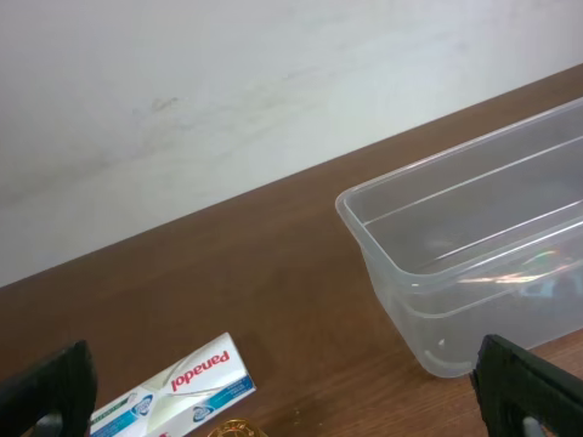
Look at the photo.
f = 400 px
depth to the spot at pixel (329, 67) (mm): 576
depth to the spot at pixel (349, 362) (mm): 297
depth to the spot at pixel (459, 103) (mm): 643
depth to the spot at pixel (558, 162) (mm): 342
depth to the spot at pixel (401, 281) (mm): 214
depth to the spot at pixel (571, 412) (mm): 64
